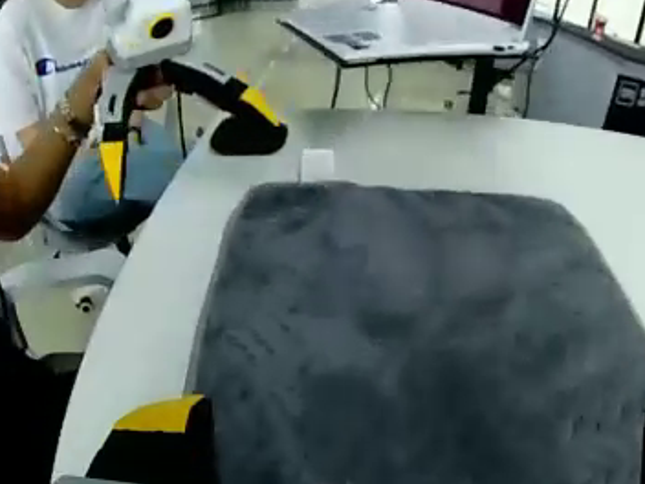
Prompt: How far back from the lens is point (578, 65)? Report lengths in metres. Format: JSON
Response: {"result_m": 1.740}

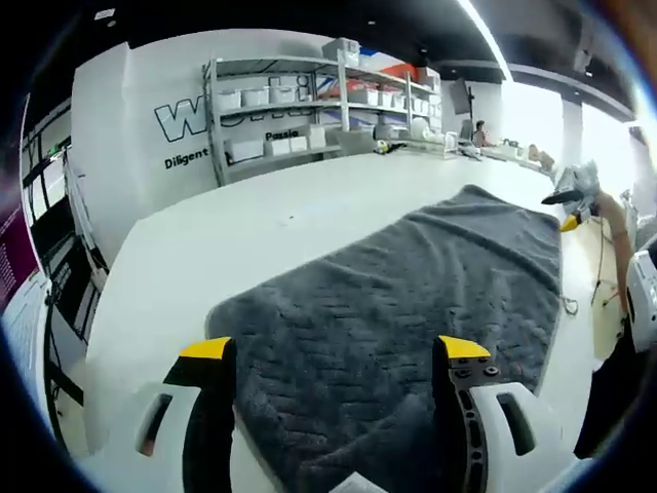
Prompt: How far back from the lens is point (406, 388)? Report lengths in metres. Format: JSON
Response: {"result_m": 0.136}

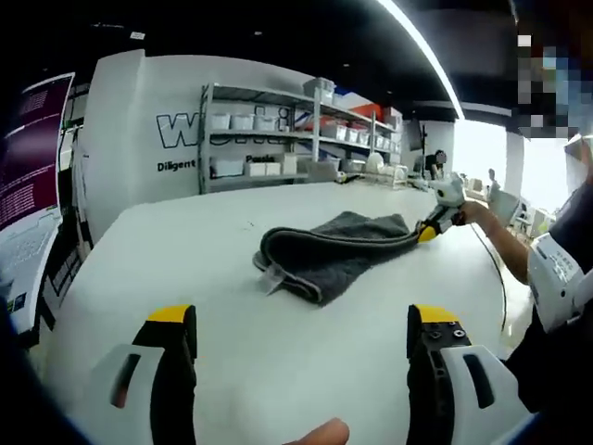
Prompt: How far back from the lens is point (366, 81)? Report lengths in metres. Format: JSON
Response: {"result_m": 3.221}

